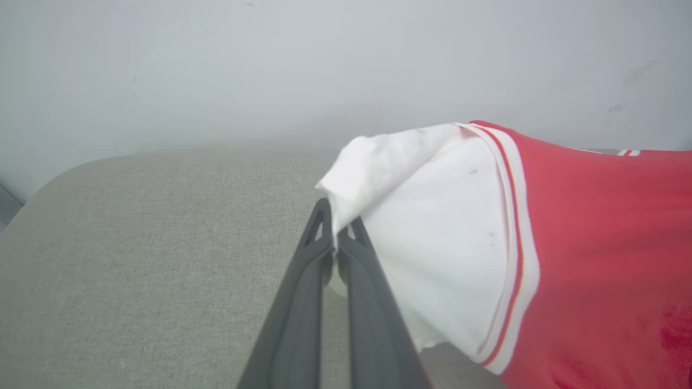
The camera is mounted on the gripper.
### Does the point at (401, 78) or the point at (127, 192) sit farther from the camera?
the point at (401, 78)

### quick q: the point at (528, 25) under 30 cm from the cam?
no

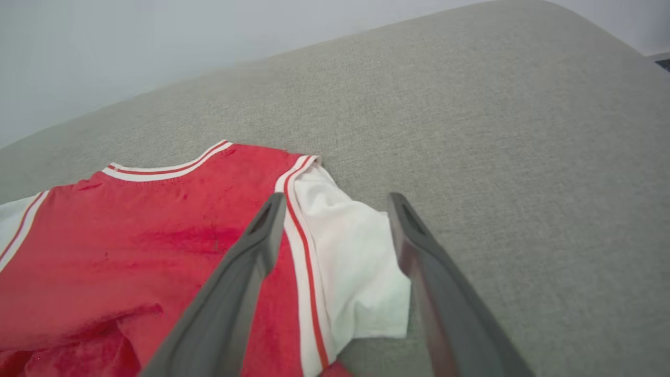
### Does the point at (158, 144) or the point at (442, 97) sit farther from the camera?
the point at (158, 144)

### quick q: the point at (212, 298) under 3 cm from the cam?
no

